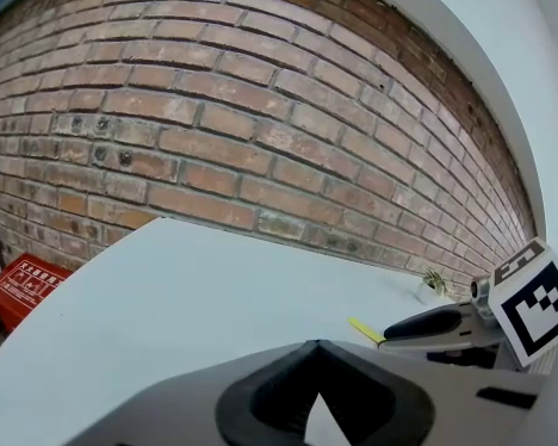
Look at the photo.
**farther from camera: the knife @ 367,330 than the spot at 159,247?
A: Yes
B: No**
B

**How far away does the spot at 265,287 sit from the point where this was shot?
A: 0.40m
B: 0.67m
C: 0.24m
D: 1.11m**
C

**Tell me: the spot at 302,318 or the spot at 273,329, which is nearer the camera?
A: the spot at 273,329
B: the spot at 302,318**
A

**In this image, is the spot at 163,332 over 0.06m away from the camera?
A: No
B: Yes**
B

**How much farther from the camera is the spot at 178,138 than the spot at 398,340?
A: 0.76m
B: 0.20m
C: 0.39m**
B

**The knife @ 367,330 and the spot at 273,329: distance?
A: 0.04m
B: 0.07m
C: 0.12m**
C

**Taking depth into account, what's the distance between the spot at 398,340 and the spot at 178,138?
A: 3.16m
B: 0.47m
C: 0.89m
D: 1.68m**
B

